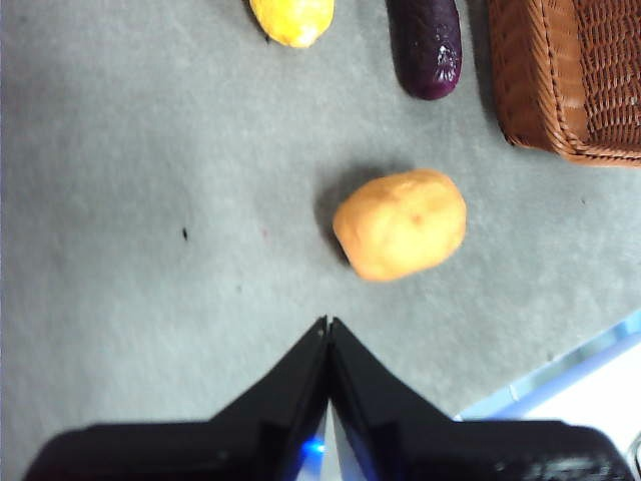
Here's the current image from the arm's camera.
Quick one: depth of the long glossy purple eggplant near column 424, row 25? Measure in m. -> 0.299 m
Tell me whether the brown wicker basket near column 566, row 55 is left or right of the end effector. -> right
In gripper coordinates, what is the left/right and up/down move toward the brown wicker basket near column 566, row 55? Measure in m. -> 0.227 m to the right, 0.085 m up
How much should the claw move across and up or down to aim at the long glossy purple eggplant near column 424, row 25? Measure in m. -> 0.063 m to the right, 0.099 m up
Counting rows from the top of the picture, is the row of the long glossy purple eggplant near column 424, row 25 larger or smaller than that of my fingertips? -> smaller
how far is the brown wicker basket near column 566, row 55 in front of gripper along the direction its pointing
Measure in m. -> 0.356 m
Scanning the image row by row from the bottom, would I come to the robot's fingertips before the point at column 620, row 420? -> no
